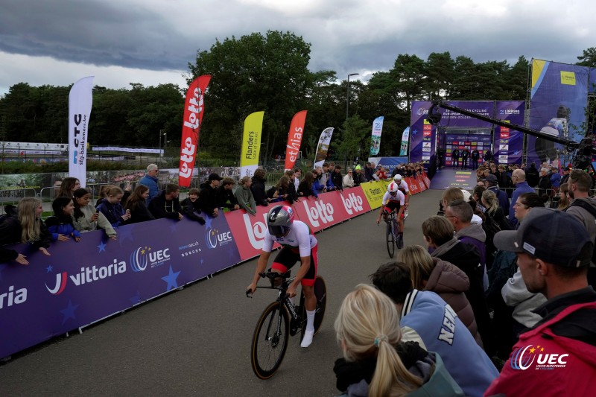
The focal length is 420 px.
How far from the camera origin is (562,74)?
104ft

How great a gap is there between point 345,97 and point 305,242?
6636cm

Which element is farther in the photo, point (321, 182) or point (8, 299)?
point (321, 182)

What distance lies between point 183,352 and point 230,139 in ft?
153

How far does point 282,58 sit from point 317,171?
36795 millimetres

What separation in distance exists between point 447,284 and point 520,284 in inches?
22.9

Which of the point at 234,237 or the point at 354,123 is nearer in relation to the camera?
the point at 234,237

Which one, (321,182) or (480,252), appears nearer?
(480,252)

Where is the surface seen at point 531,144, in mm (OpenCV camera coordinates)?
(17960, -4182, 32562)

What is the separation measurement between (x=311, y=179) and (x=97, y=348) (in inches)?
371

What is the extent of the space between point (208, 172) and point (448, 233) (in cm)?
2253

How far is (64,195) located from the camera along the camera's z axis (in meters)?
6.90

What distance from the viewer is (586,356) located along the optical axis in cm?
123

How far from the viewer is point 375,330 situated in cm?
171

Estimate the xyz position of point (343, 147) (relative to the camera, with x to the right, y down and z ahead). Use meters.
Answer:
(4.50, -5.05, 41.56)

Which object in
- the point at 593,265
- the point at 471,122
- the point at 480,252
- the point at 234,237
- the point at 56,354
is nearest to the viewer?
the point at 593,265

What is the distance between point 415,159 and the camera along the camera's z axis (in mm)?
36438

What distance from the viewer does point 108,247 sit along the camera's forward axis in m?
6.40

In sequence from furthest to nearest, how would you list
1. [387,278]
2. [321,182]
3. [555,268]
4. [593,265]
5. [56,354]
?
[321,182], [56,354], [593,265], [387,278], [555,268]

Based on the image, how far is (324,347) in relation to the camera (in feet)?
17.5

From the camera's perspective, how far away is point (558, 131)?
32.1 metres

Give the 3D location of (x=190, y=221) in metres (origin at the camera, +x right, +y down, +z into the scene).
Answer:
(-2.15, 0.46, 8.44)

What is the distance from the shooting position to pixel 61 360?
490cm
